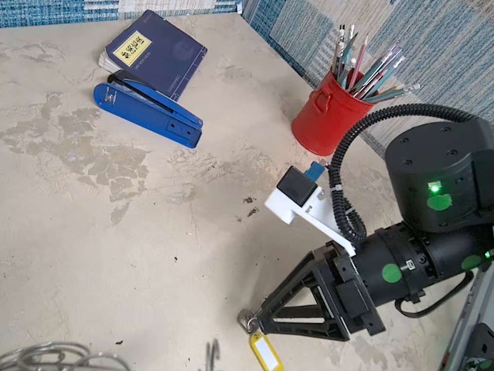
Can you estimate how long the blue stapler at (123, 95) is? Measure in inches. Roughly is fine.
Approximately 6 inches.
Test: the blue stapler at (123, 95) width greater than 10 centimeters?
No.
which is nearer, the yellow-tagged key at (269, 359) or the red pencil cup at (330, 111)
The yellow-tagged key.
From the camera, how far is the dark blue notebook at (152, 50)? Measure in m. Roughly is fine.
Approximately 0.55 meters.
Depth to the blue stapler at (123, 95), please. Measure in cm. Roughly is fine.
Approximately 45 centimeters.
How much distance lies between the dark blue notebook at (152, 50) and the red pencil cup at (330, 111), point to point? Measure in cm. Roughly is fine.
Approximately 31 centimeters.
